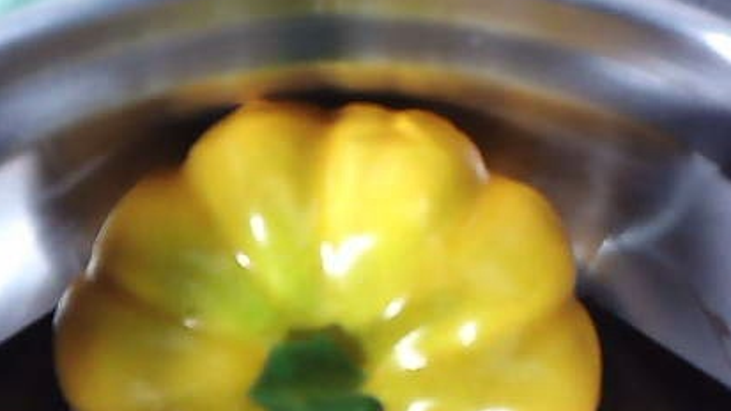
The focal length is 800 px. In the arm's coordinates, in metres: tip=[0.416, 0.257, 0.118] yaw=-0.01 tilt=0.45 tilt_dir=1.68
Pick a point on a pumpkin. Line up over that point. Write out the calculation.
Pumpkin: at (328, 337)
Going straight down, the gripper lands at: (326, 331)
Offset right in the image ≈ 0.001 m
Offset up in the image ≈ 0.001 m
Image right, in the arm's axes = (cos(yaw), sin(yaw)) = (cos(-0.01), sin(-0.01)) = (1.000, -0.010)
Image up, in the arm's axes = (-sin(yaw), cos(yaw)) = (0.010, 1.000)
Move = offset right · image right + offset up · image up = 0.001 · (1.000, -0.010) + 0.001 · (0.010, 1.000) = (0.001, 0.001) m
Goal = tip + move = (0.416, 0.257) + (0.001, 0.001) = (0.417, 0.258) m
Distance to move = √(0.001² + 0.001²) = 0.001 m
Lined up before moving (within 0.02 m)? 0.001 < 0.02, so yes
